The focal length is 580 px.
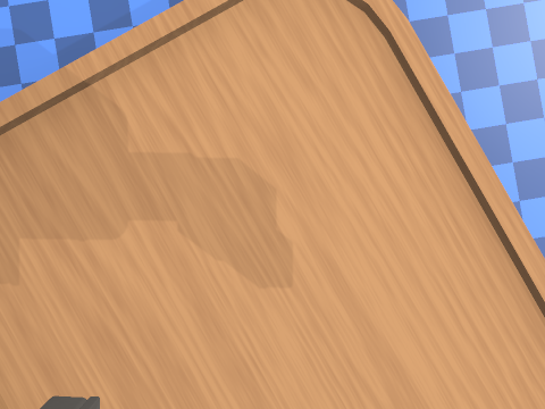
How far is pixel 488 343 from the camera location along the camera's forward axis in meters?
0.195

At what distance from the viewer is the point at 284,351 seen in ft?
0.632

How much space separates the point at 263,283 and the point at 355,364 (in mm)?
41

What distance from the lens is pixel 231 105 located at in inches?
7.64

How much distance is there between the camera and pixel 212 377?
19.2cm

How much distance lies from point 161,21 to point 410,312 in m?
0.127

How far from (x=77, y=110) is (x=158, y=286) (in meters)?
0.065

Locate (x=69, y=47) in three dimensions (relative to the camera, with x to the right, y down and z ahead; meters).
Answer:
(-0.069, -0.054, 0.196)

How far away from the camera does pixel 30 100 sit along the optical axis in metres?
0.184

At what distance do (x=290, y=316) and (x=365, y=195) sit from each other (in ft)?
0.156

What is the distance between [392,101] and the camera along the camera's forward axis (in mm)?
196

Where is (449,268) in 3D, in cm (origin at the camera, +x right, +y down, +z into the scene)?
(6.0, 2.2, 19.5)

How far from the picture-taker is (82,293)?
19.1 cm

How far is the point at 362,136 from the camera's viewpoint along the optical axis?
0.195 meters
